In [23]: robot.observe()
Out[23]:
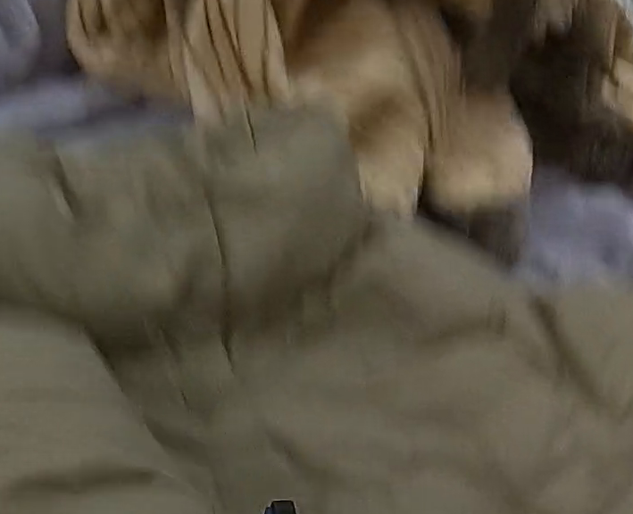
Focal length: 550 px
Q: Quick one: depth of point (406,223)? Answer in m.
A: 0.301 metres
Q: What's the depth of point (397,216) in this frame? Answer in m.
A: 0.300 metres
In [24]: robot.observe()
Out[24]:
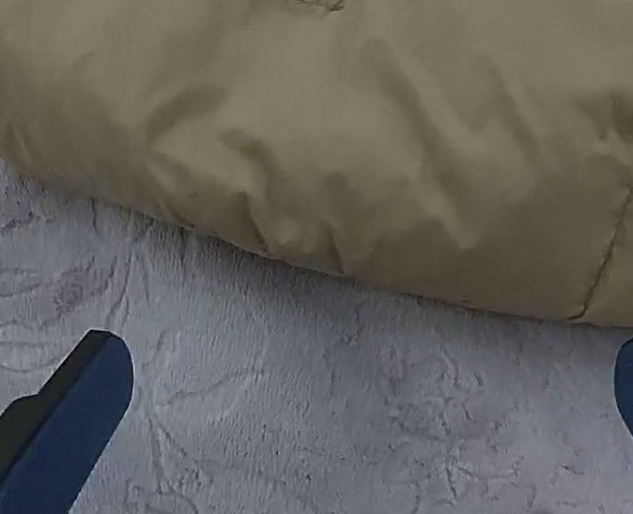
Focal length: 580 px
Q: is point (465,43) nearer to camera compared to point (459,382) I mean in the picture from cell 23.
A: no
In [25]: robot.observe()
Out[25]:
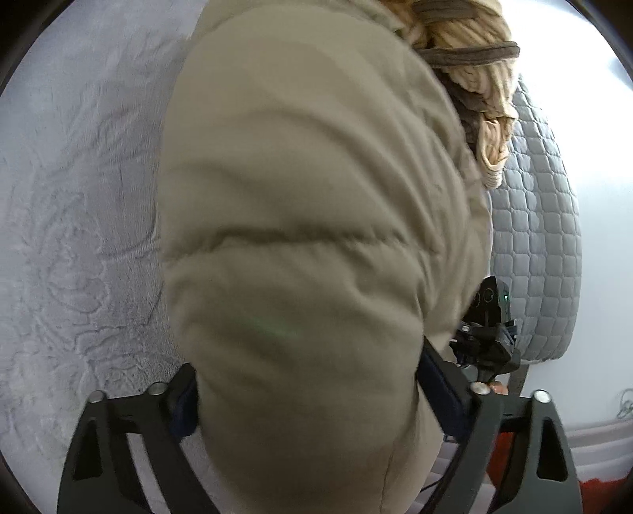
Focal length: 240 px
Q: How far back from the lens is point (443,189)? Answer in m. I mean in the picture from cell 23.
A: 0.394 metres
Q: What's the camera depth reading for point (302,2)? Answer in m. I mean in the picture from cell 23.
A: 0.378 metres
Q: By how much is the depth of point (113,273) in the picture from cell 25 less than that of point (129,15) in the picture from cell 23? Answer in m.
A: 0.313 metres
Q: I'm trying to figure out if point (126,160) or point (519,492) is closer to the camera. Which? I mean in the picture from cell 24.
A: point (126,160)
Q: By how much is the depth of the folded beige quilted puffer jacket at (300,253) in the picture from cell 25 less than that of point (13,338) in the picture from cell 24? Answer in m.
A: 0.080 metres
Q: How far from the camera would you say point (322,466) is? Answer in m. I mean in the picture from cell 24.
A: 0.160 metres
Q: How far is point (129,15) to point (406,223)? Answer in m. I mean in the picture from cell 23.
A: 0.320 metres
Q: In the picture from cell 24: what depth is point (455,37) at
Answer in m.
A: 0.137 metres
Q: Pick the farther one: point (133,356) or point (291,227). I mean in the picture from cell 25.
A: point (133,356)
